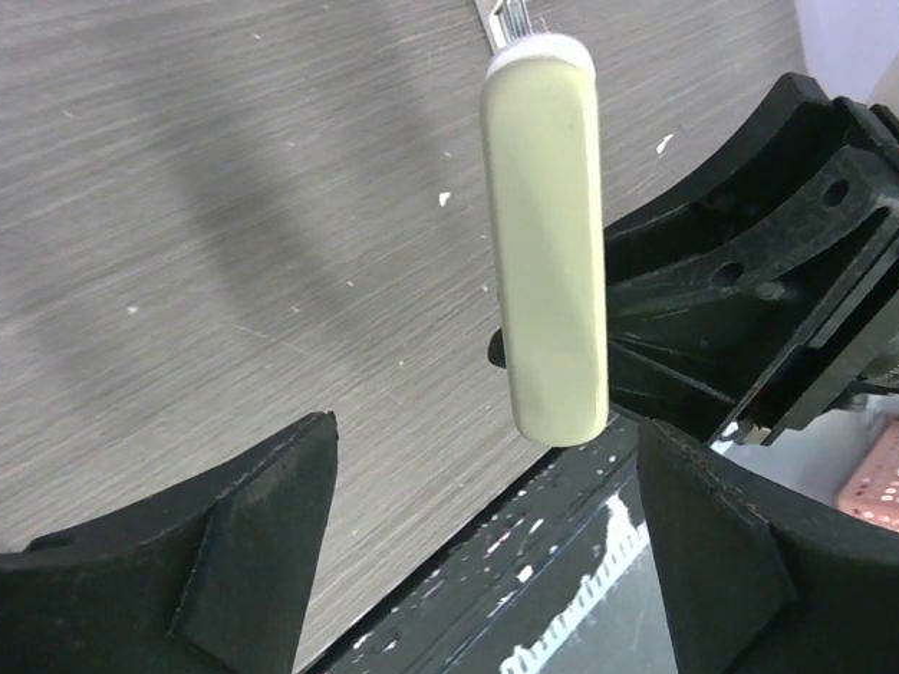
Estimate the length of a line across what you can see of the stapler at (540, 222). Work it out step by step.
True size ≈ 2.7 cm
Edges: (491, 226), (601, 219)
Apparent size = √((601 − 491)² + (226 − 219)²) = 110 px
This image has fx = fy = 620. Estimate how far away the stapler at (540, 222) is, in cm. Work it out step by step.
Depth = focal length × true size ÷ apparent size = 620 × 2.7 ÷ 110 = 15.2 cm
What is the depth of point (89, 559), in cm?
6.0
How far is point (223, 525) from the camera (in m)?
0.086
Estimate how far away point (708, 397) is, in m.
0.196
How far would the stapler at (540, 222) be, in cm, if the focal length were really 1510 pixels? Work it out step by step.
Depth = focal length × true size ÷ apparent size = 1510 × 2.7 ÷ 110 = 37.1 cm
